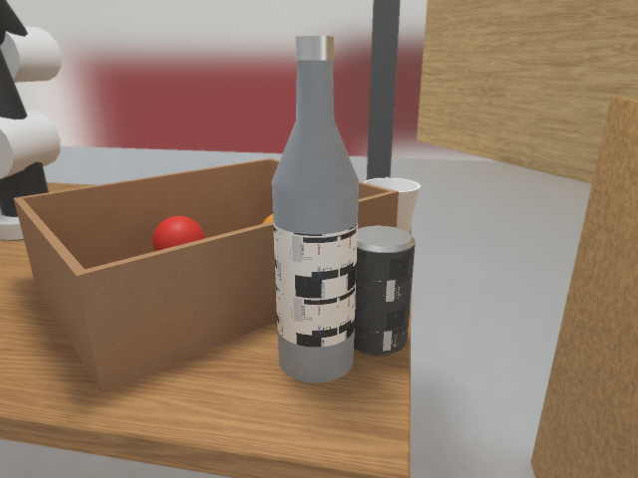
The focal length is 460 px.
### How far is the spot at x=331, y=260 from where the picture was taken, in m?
0.388 metres, roughly.

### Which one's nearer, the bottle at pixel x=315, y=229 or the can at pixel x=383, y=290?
The bottle, I think.

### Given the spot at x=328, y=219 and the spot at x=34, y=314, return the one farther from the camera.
The spot at x=34, y=314 is farther.

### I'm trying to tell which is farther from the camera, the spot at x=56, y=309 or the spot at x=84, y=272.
Farther: the spot at x=56, y=309

